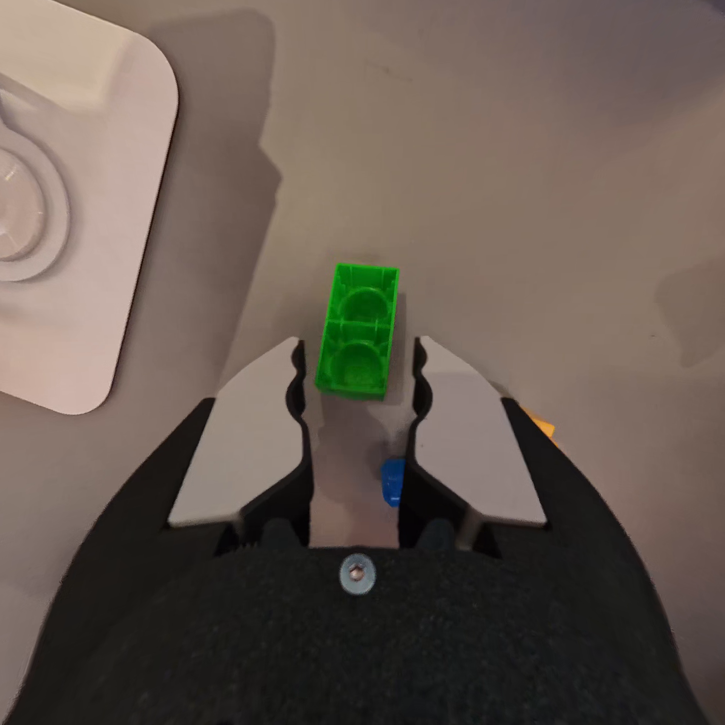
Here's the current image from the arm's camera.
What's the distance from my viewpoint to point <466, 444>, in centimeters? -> roughly 7.6 centimeters
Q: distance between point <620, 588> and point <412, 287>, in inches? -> roughly 6.1 inches
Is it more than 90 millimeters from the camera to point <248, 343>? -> yes
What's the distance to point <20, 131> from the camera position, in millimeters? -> roughly 174 millimeters
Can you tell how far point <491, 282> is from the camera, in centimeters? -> roughly 17.9 centimeters
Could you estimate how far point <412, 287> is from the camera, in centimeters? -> roughly 18.2 centimeters
